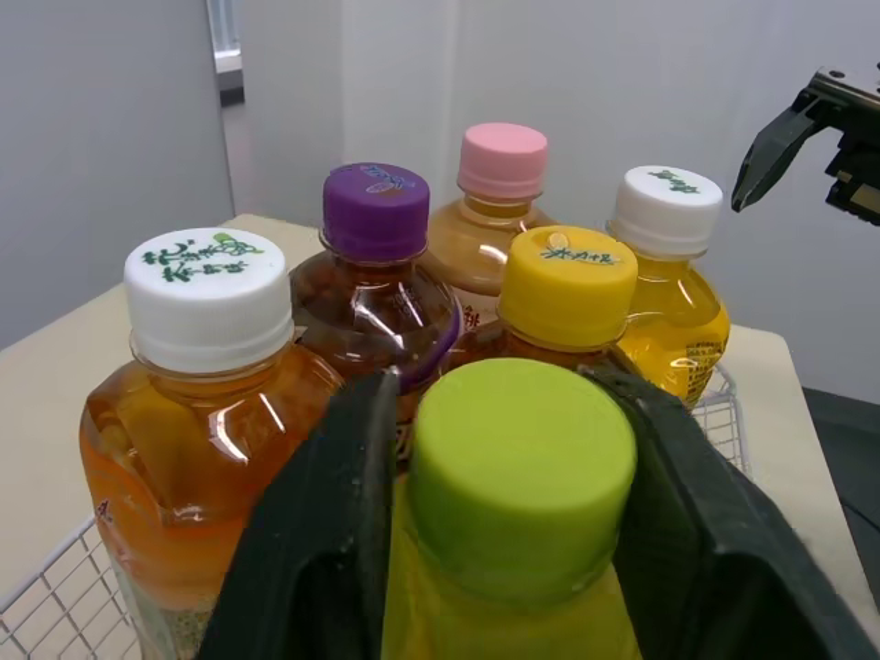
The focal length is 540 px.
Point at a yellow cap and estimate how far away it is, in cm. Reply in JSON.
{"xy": [569, 275], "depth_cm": 11.6}
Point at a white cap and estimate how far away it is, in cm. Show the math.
Pixel: (209, 289)
Edges: (130, 311), (289, 288)
Size in pixels = √((289 − 130)² + (311 − 288)²) = 161 px
Physical size ≈ 3.2 cm
Depth = focal length × physical size ÷ size in pixels = 540 × 3.2 ÷ 161 = 10.7 cm
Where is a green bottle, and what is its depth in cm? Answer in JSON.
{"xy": [512, 498], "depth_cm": 6.6}
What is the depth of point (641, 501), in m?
0.07
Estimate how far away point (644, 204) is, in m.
0.15
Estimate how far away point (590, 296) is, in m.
0.12
